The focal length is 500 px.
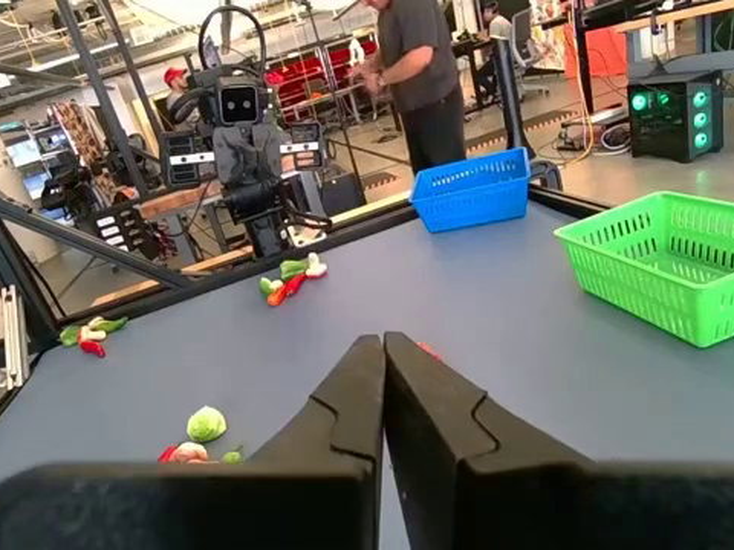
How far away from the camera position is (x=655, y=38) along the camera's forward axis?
3.650 m

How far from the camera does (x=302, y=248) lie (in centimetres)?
72.7

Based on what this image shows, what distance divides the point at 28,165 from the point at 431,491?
431.2 cm

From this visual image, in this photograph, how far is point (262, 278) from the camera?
0.636 meters

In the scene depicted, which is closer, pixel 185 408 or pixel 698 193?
pixel 185 408

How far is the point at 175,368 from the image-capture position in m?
0.502

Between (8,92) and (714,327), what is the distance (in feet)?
14.305

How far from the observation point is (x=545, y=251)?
540 millimetres

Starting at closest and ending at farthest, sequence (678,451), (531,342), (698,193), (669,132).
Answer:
(678,451) < (531,342) < (698,193) < (669,132)

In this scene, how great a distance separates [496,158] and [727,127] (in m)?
3.711

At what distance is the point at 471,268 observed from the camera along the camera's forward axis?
54.6cm

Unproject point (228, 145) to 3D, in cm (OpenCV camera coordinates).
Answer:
(-15.1, -14.1, 53.2)

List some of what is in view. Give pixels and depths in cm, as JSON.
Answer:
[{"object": "table", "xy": [451, 287], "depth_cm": 51.6}]

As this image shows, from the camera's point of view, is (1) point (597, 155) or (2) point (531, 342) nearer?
(2) point (531, 342)

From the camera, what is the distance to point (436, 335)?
44.2cm

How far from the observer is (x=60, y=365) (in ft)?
1.934

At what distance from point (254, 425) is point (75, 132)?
358.1 cm

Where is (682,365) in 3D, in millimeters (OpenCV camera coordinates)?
(205, 59, 339)
